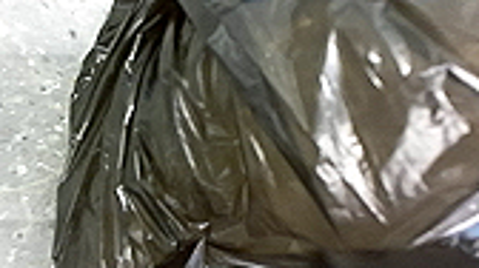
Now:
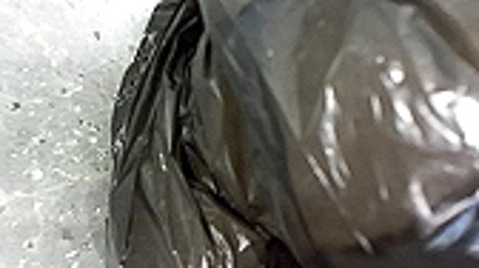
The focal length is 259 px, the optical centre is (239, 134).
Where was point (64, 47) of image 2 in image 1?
[41, 46]
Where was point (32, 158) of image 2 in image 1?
[16, 155]
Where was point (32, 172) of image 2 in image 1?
[17, 168]
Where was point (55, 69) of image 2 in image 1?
[33, 68]
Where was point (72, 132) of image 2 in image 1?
[54, 128]
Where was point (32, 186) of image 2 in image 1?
[18, 181]
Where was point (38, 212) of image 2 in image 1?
[25, 205]
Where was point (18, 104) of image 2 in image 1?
[1, 103]
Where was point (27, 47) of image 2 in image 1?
[3, 47]
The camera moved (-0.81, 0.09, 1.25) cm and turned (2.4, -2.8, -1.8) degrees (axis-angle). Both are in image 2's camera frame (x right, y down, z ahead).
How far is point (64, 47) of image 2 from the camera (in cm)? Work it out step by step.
In image 1: (41, 46)
Lens distortion: small
Corrected for the turn = (41, 46) rotated by (-2.4, 2.8, 1.8) degrees = (65, 55)
Disparity in y = 55 - 47 = 8 px, too small to triangulate
Depth: about 14.5 cm
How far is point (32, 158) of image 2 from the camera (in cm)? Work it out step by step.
In image 1: (16, 155)
Lens distortion: small
Corrected for the turn = (16, 155) rotated by (-2.4, 2.8, 1.8) degrees = (36, 158)
Disparity in x = 36 - 32 = 4 px, too small to triangulate
Depth: about 14.3 cm
